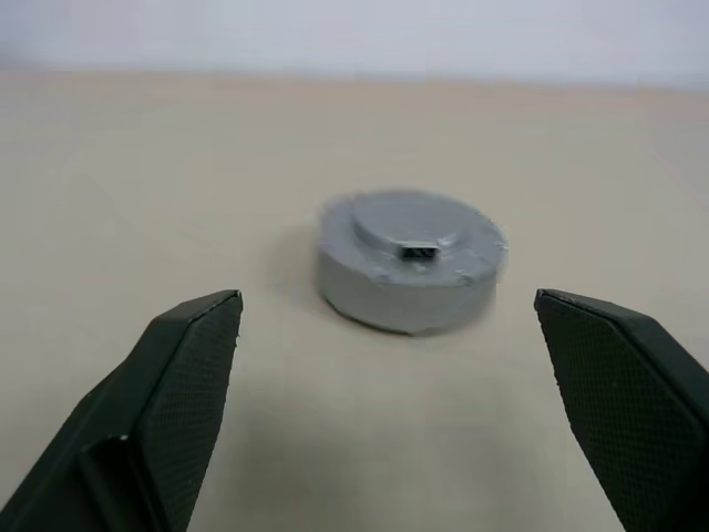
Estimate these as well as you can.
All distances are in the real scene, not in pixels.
The spot at x=558, y=377 and the spot at x=108, y=396 are 8.5 centimetres apart.
Of the two, the spot at x=166, y=510 and the spot at x=392, y=310, the farther is the spot at x=392, y=310.
The spot at x=576, y=431 sits 8.5 centimetres from the camera.
The distance from the camera to the spot at x=447, y=248 is 18.6 centimetres.
Compared with the spot at x=108, y=396, the spot at x=378, y=249 is farther from the lens by 12.7 centimetres.
